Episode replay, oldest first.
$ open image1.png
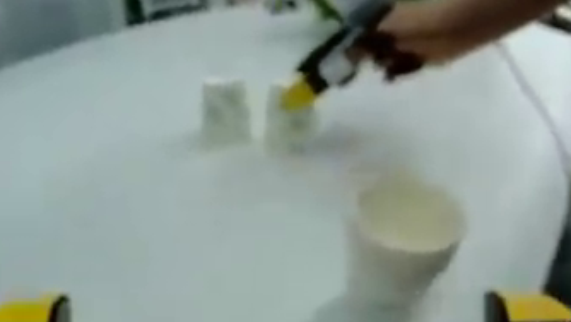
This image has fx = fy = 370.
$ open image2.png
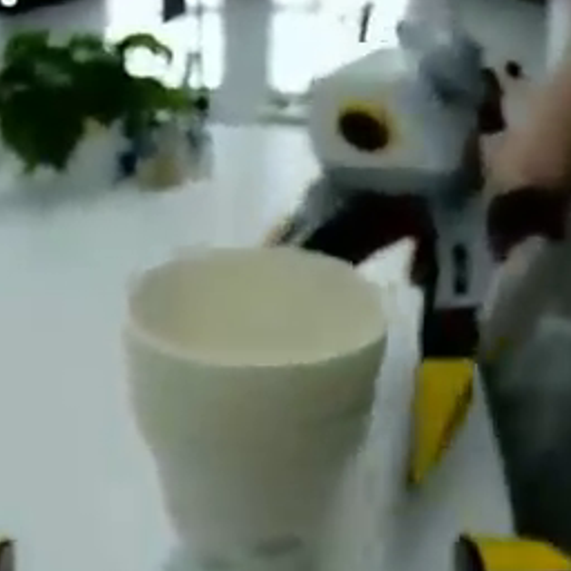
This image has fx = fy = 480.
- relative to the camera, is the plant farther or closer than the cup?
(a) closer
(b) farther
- b
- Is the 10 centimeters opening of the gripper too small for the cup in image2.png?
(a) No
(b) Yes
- a
